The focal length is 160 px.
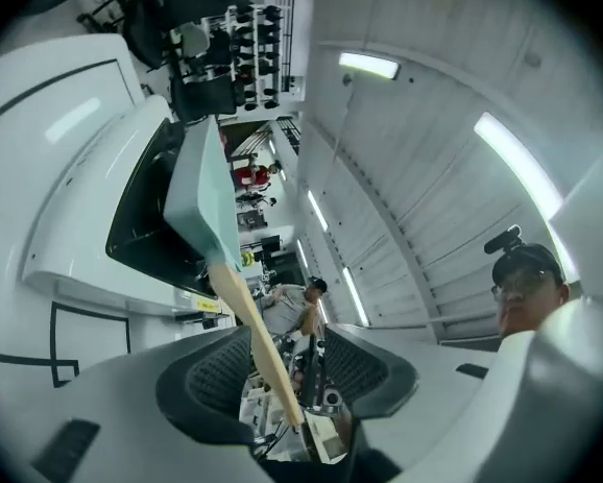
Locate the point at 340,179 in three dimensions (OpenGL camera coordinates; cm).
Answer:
(90.7, 141.4, -348.0)

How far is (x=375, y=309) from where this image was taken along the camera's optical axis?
10.690ft

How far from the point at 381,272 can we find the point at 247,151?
5.046 m

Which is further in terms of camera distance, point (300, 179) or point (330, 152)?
point (300, 179)

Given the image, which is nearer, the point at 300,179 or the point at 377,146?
the point at 377,146

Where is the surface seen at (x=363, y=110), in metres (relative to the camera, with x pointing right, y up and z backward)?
(1.044, 2.140, -2.092)

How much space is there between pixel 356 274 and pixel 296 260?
173.1cm

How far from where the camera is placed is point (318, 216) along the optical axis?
4491mm

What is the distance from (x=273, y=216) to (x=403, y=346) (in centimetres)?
449.5

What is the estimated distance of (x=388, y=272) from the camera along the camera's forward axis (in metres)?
2.672

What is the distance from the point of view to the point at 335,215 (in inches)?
167.39

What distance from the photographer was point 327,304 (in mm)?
4489

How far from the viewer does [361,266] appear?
139.48 inches

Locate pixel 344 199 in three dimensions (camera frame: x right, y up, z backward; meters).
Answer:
(1.011, 0.971, -3.581)

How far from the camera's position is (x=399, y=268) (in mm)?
2404

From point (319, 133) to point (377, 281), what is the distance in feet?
11.535

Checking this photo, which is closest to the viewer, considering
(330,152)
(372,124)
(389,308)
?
(372,124)

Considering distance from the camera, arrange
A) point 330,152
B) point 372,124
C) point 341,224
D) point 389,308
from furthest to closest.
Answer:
point 341,224 > point 330,152 > point 389,308 > point 372,124

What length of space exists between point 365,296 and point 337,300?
102.0 centimetres

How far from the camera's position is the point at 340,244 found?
4.371 meters

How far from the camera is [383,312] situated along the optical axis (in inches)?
116.28

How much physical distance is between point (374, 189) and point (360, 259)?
1.614 meters

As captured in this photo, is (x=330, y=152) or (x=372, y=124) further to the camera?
(x=330, y=152)
